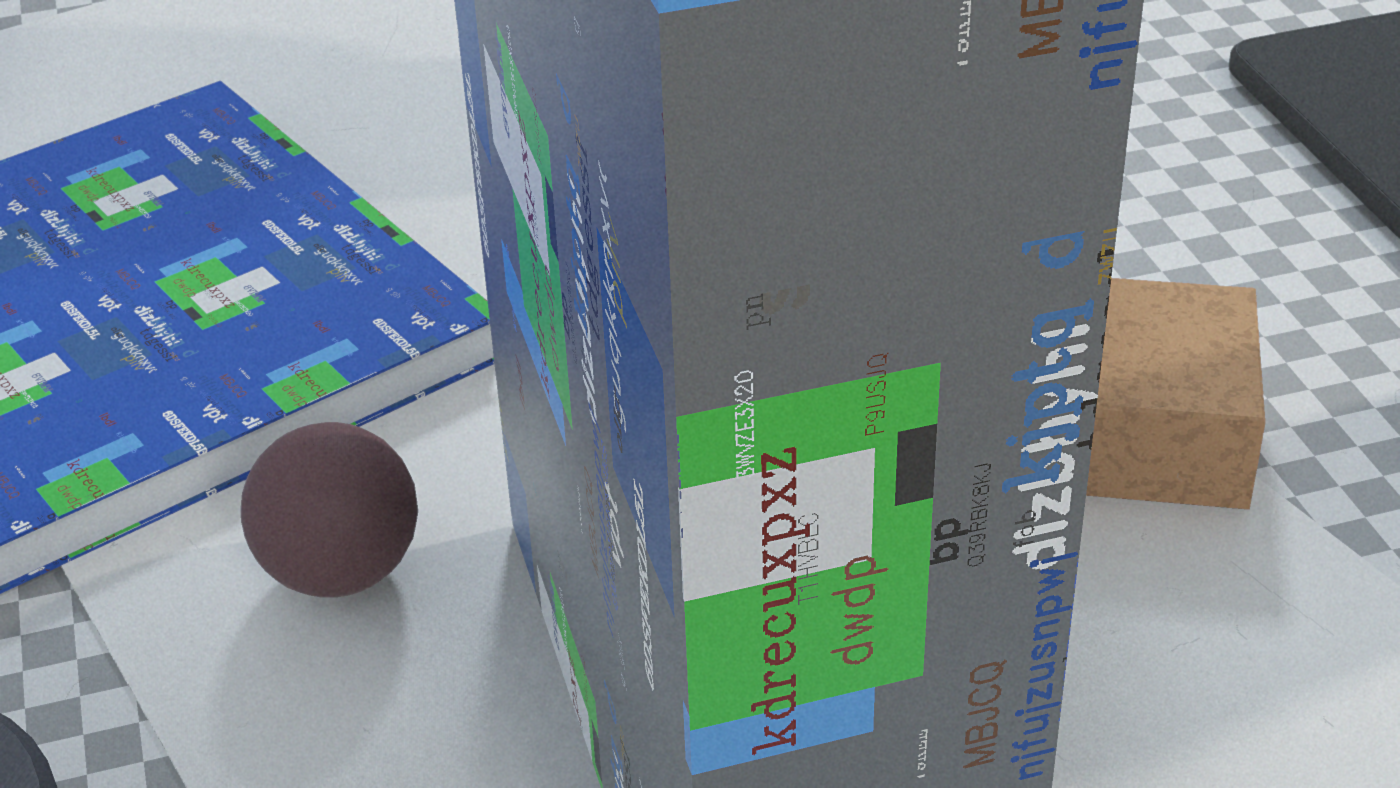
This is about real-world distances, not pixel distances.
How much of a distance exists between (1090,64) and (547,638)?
24.3 centimetres

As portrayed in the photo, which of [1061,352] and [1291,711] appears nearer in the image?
[1061,352]

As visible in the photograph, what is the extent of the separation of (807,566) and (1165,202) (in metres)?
0.335

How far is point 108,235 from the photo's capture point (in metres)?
0.577

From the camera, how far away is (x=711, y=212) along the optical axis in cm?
25.9

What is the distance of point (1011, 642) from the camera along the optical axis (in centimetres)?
32.5

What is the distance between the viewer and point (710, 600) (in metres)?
0.300

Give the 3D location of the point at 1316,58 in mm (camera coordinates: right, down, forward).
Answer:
(192, -104, 650)

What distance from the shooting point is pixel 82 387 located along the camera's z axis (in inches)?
20.62

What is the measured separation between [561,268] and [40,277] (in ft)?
0.866

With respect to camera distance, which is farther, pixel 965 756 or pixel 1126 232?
pixel 1126 232

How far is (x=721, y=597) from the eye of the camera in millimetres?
301

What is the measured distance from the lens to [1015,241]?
10.88 inches

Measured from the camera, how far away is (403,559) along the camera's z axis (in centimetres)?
49.2

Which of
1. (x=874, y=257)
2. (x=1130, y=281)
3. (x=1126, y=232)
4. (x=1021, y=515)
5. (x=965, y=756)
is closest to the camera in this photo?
(x=874, y=257)

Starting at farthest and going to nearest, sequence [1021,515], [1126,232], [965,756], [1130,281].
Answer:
[1126,232]
[1130,281]
[965,756]
[1021,515]

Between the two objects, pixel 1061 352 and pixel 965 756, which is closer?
pixel 1061 352

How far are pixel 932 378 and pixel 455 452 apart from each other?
254mm

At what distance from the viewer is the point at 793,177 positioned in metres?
0.260

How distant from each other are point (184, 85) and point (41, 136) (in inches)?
1.91

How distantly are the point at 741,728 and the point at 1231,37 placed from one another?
1.410ft

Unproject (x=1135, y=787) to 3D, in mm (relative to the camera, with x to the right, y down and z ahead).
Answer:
(90, 81, 432)

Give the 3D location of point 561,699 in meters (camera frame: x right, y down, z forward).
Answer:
(-0.030, 0.067, 0.455)
